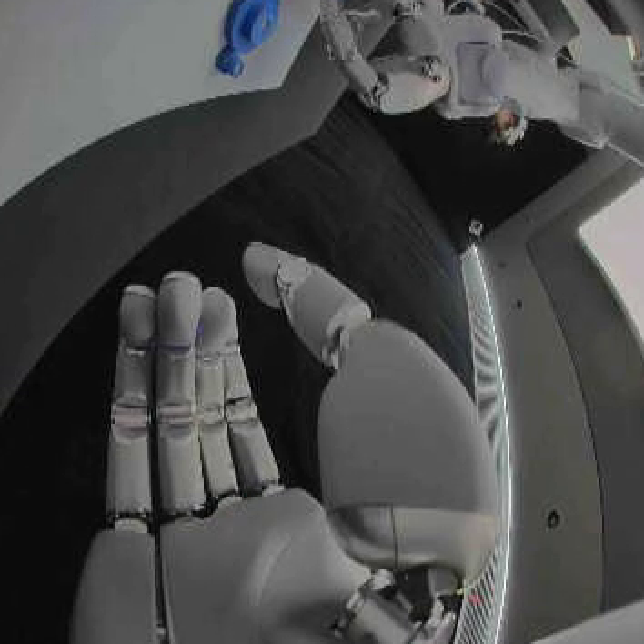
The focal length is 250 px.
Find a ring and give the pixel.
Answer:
(246, 28)

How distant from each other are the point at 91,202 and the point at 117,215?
4.7 cm

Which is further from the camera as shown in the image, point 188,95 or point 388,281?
point 388,281

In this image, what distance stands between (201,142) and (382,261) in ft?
3.888

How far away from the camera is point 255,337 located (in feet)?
2.036

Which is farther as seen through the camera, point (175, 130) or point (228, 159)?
point (228, 159)

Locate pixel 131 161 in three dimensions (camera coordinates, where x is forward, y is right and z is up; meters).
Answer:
(0.160, -0.164, 0.122)

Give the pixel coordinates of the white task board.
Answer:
(73,62)

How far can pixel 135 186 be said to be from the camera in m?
0.187

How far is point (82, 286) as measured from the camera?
0.183 metres

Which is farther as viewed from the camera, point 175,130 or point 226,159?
point 226,159

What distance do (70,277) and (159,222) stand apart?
144 millimetres

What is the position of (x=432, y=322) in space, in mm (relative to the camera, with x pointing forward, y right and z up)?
(1421, 667, 4)

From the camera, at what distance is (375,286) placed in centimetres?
118.4

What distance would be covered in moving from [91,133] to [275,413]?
0.600m

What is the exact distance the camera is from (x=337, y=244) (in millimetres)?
1132

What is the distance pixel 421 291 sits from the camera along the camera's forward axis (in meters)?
1.490

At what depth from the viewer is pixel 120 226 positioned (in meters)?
0.201

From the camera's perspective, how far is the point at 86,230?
15.0 centimetres
